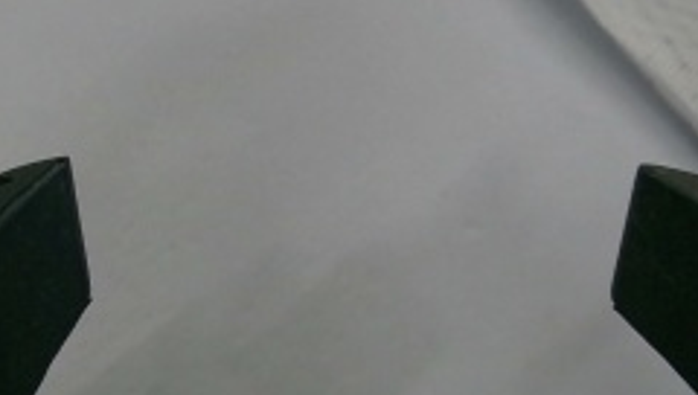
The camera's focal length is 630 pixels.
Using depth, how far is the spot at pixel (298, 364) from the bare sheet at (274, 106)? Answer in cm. The distance is about 6.3 cm.
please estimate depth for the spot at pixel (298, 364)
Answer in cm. Somewhere near 13.0 cm.
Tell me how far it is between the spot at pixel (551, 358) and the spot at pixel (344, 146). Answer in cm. approx 6.5 cm
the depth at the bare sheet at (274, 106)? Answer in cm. 15.5 cm from the camera.
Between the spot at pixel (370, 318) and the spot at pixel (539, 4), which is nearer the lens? The spot at pixel (370, 318) sits closer.
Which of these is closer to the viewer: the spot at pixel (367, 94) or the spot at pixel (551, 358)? the spot at pixel (551, 358)
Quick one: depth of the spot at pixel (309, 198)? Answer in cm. Approximately 14.5 cm.
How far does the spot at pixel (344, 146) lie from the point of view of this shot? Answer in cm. I'd estimate 15.1 cm.
